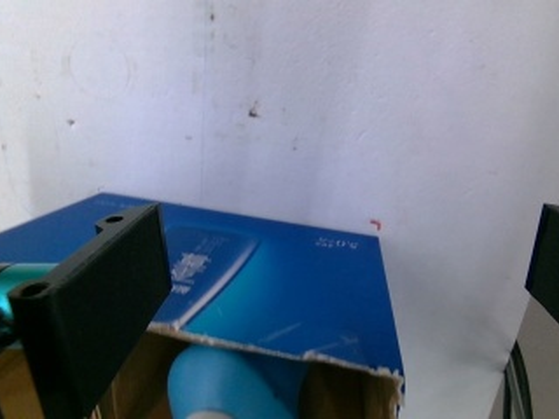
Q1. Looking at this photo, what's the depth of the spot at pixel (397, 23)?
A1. The camera is 26.8 cm from the spot at pixel (397, 23).

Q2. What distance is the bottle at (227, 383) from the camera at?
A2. It's roughly 18.6 cm from the lens.

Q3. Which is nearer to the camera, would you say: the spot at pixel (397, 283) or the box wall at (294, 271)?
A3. The box wall at (294, 271) is closest.

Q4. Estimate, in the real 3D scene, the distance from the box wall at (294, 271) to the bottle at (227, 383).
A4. About 8.3 cm, straight-line.

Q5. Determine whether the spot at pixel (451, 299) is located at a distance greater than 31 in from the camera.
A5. nope

